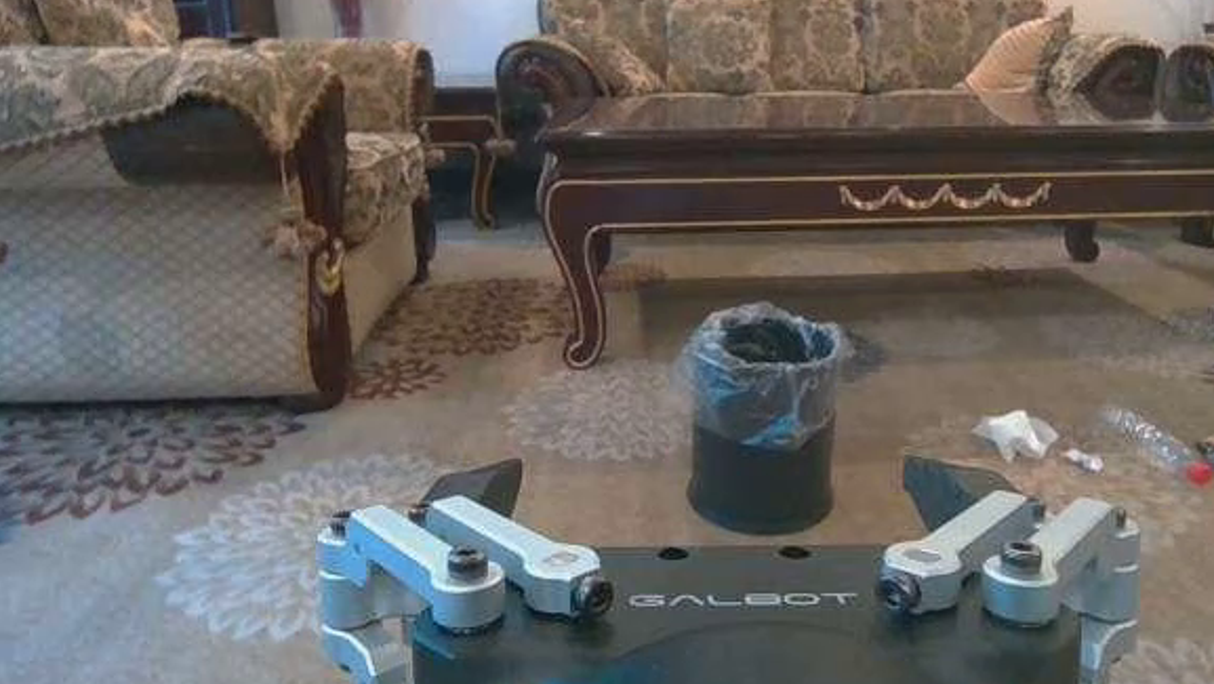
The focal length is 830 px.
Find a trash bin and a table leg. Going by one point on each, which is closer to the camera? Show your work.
Trash bin: pixel (760, 367), depth ~ 113.0 cm
Table leg: pixel (1086, 251), depth ~ 257.1 cm
Comparison: 113.0 < 257.1
Closer: trash bin
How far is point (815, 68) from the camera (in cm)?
335.0
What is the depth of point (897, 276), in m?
2.43
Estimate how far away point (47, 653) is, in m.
0.98
